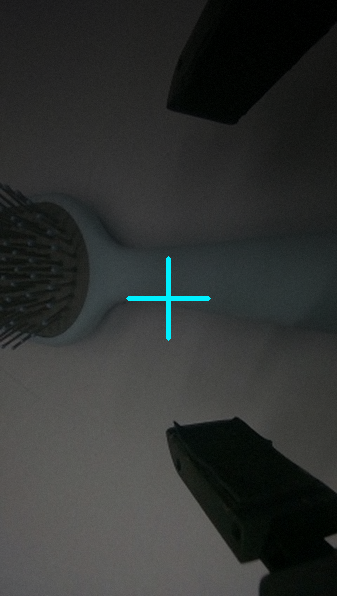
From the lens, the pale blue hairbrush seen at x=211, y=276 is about ninety-nine millimetres away.
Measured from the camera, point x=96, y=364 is one hundred fifty-four millimetres away.
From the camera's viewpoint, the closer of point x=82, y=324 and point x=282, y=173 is point x=282, y=173.
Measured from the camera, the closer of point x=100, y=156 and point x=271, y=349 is point x=271, y=349.
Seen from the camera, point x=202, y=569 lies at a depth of one hundred thirty-one millimetres.
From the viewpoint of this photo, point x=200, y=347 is one hundred twenty-six millimetres away.
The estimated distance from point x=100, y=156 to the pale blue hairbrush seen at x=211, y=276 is eighty-nine millimetres.
